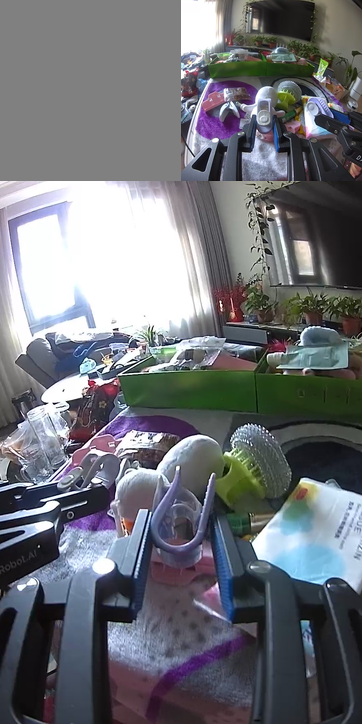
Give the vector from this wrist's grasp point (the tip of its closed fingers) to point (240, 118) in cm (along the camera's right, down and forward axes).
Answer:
(-6.8, 2.9, 7.0)

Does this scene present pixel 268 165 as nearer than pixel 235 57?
Yes

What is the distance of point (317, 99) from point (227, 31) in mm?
2885

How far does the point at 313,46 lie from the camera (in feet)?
4.506

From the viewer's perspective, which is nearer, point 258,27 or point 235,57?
point 235,57

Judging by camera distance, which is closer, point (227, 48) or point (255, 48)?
point (255, 48)

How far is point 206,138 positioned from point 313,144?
0.210 meters

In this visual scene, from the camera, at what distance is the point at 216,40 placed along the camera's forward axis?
6.070ft

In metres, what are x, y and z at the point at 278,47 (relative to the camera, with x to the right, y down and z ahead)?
(0.042, -0.237, 0.438)

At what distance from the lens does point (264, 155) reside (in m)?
0.133

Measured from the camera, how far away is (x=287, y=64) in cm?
38.5

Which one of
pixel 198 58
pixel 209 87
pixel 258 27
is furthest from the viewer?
pixel 258 27

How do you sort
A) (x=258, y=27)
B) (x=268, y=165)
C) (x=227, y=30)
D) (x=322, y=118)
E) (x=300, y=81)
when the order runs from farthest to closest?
(x=227, y=30) > (x=258, y=27) > (x=300, y=81) > (x=268, y=165) > (x=322, y=118)

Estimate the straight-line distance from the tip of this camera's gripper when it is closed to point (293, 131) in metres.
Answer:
0.088

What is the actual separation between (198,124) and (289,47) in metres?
1.760

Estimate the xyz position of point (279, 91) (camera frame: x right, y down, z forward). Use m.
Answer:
(0.023, 0.003, 0.236)

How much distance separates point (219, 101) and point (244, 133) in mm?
195

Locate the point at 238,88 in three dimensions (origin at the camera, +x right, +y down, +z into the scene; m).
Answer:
(-0.105, -0.006, 0.264)

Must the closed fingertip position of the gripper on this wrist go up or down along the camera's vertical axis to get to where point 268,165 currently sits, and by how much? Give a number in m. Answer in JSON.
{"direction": "down", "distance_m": 0.100}

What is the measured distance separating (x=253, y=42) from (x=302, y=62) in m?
1.686

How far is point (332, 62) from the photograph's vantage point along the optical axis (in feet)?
4.096

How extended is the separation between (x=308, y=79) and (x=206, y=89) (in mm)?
497

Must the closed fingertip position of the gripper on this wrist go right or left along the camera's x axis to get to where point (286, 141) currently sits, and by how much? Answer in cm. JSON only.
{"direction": "right", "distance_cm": 2.5}

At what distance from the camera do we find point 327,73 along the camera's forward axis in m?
1.287

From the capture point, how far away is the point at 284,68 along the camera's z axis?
39.6 centimetres

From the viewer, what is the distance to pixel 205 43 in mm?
1626

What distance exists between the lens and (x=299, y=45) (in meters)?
1.364
